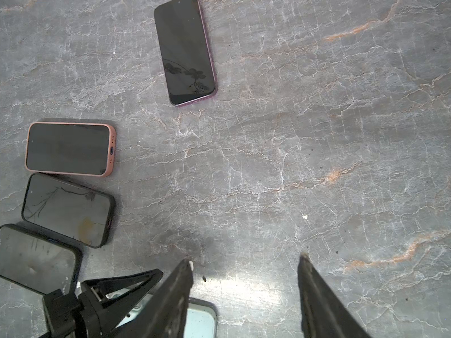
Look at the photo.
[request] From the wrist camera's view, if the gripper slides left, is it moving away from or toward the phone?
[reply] toward
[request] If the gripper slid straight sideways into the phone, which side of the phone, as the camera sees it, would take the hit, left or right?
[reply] right
